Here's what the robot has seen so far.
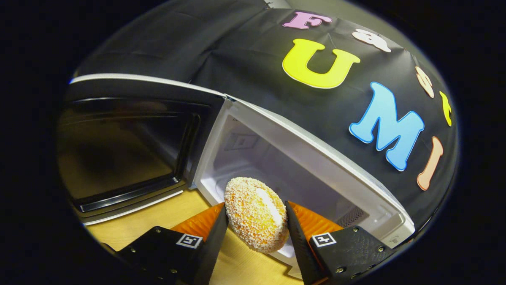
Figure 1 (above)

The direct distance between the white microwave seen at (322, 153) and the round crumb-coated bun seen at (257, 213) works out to 9.4 cm.
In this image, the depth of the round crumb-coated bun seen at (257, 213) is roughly 10.8 cm.
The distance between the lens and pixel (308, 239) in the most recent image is 6.4 cm.
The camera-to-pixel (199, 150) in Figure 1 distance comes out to 22.6 cm.
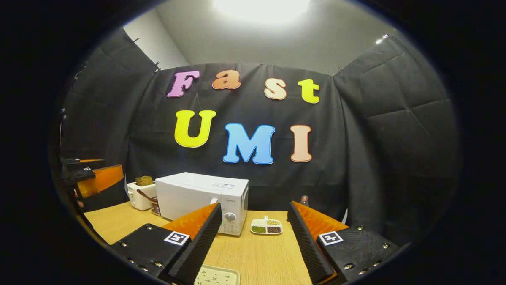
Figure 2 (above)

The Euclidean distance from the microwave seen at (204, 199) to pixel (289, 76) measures 115.1 cm.
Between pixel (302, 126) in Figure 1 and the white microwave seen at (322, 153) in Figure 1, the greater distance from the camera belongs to pixel (302, 126) in Figure 1.
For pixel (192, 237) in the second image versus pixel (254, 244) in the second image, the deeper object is pixel (254, 244) in the second image.
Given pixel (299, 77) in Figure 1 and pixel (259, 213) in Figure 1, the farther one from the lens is pixel (299, 77) in Figure 1.
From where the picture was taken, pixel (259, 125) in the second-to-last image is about 17.6 cm away.
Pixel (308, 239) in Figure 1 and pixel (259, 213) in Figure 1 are 5.4 cm apart.
